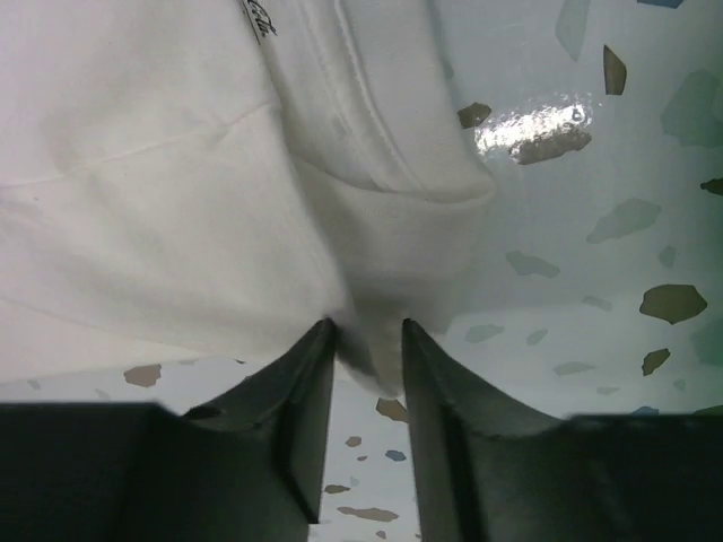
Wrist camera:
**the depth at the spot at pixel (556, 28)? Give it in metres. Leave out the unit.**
0.11

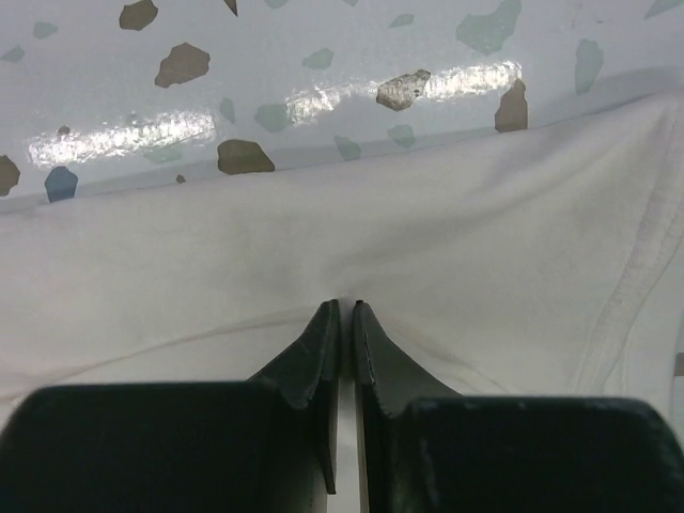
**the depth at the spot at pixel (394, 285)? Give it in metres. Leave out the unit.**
0.17

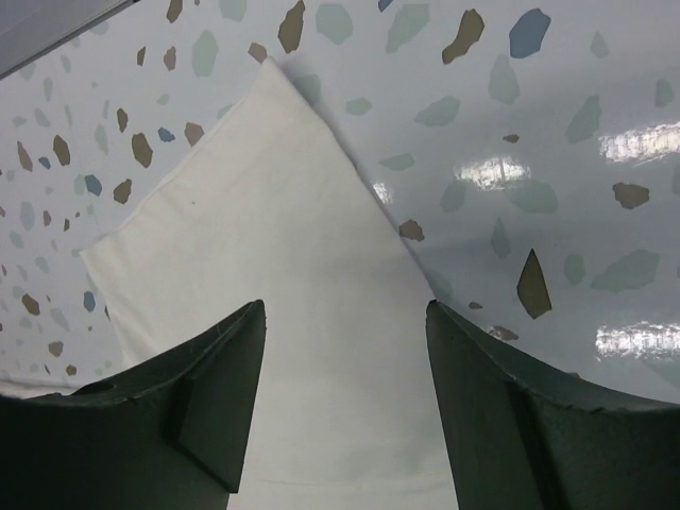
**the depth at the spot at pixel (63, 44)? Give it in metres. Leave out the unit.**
0.24

